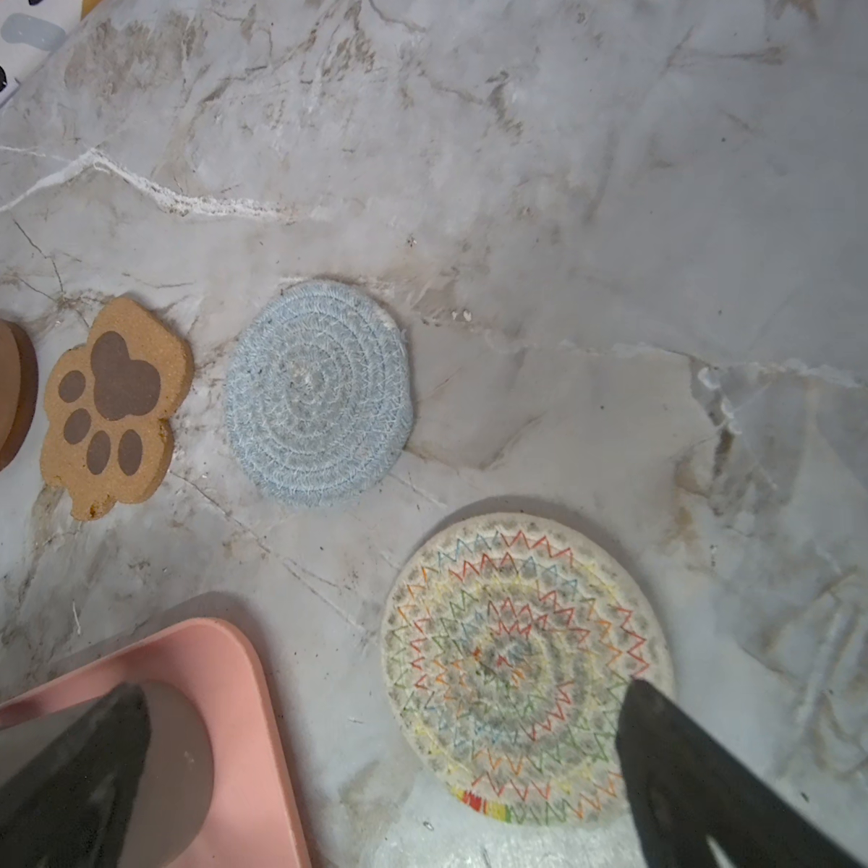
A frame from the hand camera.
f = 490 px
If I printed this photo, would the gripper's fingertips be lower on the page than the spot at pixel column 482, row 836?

no

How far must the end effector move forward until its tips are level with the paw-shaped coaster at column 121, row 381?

around 0.207 metres

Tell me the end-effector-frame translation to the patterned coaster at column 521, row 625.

right: 0.052 metres, down: 0.058 metres, forward: 0.074 metres

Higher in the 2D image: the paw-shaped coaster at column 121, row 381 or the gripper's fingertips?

the paw-shaped coaster at column 121, row 381

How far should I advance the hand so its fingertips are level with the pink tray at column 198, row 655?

around 0.107 metres

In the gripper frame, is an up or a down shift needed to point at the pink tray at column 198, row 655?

down

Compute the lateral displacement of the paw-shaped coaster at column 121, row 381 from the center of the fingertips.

left: 0.157 metres

